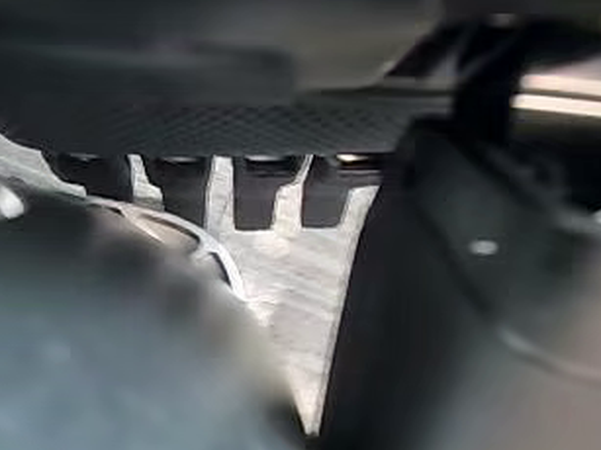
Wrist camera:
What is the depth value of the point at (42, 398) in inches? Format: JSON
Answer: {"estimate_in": 2.8}
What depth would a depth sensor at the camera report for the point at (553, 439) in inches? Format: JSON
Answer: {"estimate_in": 1.9}
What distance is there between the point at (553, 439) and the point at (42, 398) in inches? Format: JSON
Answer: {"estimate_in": 2.4}
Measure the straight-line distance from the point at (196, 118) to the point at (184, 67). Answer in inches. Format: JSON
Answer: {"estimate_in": 0.6}
